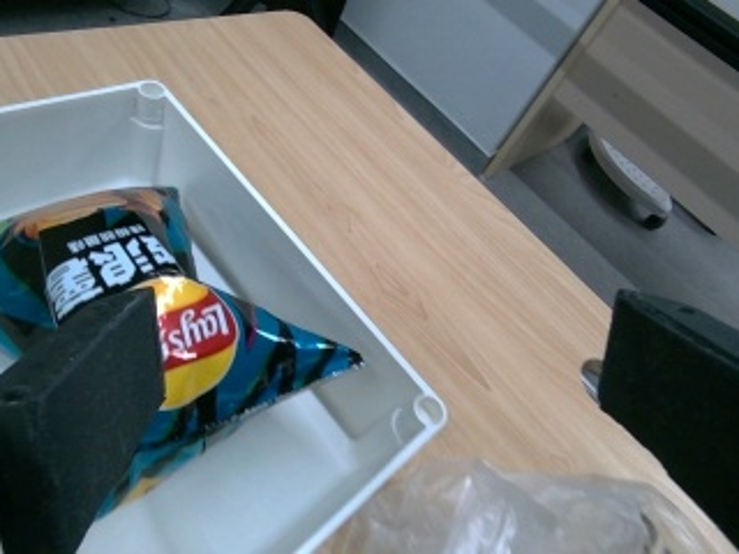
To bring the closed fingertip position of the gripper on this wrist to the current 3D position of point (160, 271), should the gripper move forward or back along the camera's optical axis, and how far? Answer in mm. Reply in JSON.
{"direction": "forward", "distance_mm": 101}

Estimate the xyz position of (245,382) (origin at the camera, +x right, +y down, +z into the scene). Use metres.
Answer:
(-0.057, 0.048, 0.226)

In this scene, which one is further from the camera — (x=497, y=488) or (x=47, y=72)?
(x=47, y=72)

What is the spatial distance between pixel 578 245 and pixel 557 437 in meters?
1.314

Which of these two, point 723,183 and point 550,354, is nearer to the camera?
point 550,354

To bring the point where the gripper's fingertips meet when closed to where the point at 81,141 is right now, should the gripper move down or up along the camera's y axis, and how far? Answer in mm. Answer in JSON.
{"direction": "up", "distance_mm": 97}

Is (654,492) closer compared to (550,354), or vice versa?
(654,492)

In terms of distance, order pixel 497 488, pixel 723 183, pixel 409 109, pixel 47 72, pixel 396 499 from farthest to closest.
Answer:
1. pixel 409 109
2. pixel 723 183
3. pixel 47 72
4. pixel 396 499
5. pixel 497 488

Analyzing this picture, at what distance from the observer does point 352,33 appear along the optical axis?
5.515 feet

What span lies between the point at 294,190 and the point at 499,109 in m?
1.192

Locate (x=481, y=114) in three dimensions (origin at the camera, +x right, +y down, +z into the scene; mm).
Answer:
(329, -484, 1513)

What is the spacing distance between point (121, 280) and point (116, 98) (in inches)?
6.84

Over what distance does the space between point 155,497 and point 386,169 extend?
13.85 inches

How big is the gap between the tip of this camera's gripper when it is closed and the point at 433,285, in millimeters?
325

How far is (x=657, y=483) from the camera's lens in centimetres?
39.7

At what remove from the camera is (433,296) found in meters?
0.425

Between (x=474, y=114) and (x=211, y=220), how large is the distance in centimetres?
132.9

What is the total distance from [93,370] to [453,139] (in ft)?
5.184

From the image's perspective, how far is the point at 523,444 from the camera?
1.222 feet

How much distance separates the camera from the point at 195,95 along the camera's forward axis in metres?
0.461

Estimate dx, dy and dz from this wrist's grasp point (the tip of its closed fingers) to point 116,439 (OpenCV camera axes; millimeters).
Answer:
(-40, 19, -38)

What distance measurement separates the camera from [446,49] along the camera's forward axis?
1489 mm

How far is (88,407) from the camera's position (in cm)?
6.7

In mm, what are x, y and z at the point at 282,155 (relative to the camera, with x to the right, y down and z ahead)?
(-80, -111, 456)

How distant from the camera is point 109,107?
319 mm

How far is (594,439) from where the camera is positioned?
401mm

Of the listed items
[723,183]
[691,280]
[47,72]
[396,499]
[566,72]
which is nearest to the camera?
[396,499]
